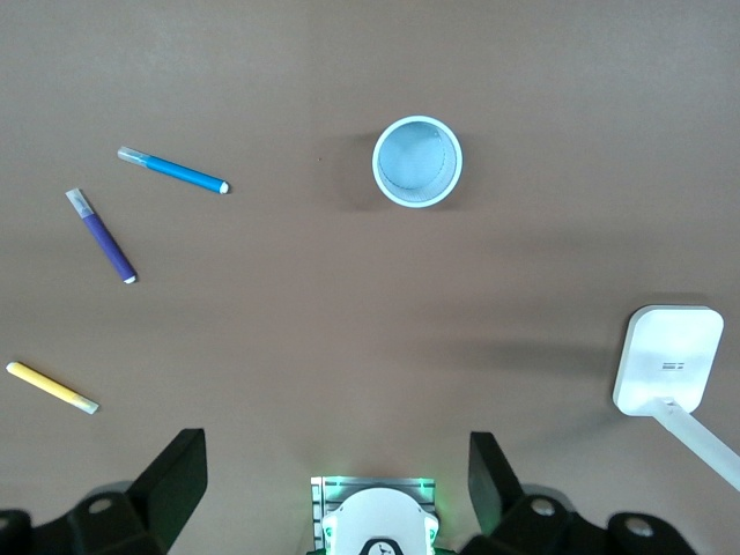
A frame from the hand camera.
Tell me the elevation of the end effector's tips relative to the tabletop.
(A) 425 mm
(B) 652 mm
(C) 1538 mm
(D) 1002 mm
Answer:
A
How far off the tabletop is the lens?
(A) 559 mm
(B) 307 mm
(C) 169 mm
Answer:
A
